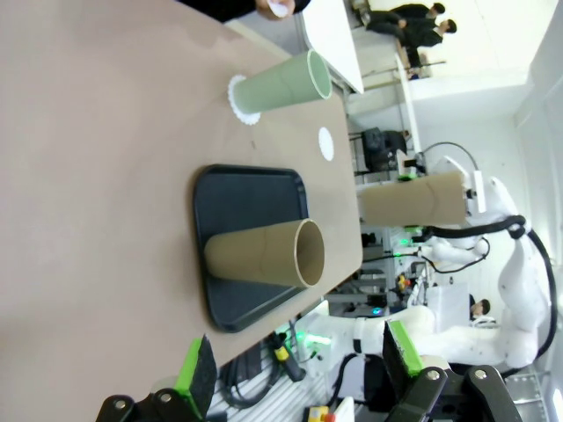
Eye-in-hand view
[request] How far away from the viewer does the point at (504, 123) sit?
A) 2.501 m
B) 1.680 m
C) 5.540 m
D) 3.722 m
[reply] D) 3.722 m
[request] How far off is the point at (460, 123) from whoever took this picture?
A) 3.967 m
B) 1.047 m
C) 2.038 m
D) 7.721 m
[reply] A) 3.967 m
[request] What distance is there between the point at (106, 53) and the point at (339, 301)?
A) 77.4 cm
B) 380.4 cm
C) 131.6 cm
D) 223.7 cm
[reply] D) 223.7 cm
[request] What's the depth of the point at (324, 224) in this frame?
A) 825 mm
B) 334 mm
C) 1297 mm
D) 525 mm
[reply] A) 825 mm
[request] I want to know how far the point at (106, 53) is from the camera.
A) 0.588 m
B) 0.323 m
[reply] B) 0.323 m
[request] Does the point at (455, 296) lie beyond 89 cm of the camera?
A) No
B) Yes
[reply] B) Yes
